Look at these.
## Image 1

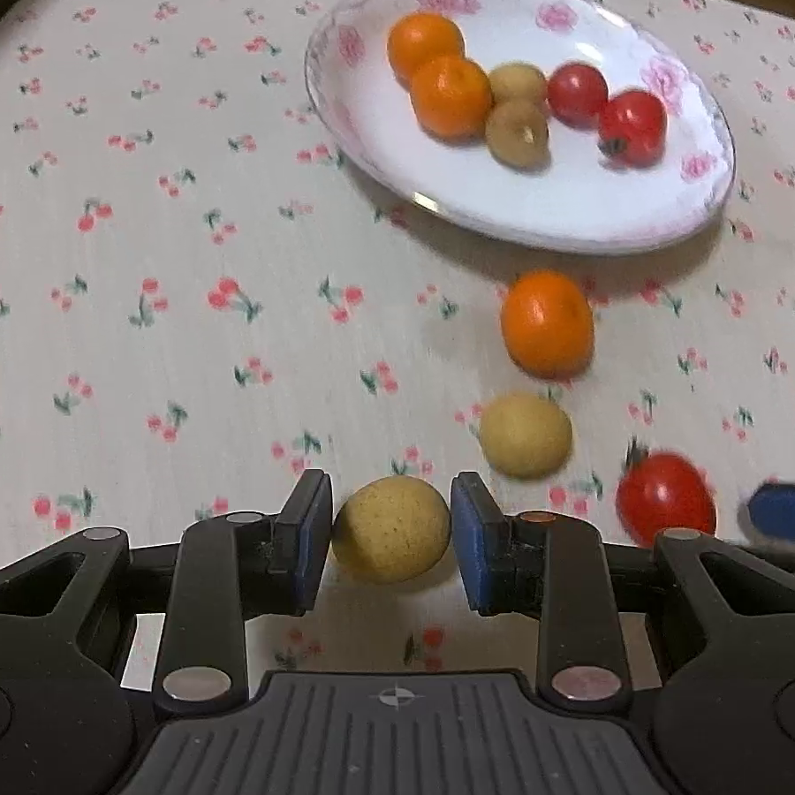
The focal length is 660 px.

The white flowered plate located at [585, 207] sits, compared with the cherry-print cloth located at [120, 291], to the right in the photo.
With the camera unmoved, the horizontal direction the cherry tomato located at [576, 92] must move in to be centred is left.
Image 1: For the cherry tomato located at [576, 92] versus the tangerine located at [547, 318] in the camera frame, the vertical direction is up.
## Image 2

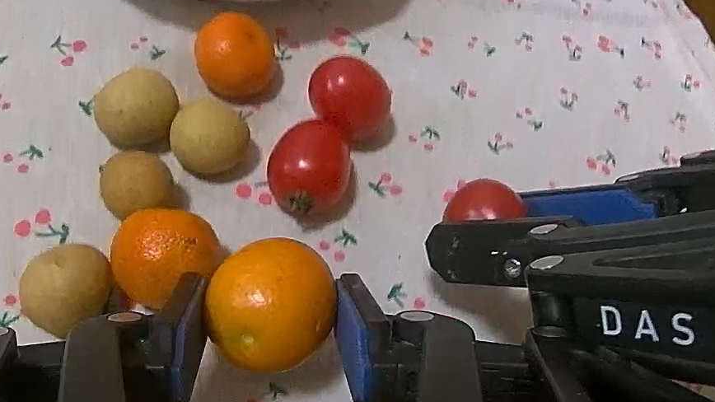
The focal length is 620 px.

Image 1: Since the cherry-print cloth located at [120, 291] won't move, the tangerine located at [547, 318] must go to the left in the image to meet it.
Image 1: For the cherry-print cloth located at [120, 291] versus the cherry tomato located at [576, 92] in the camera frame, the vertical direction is down.
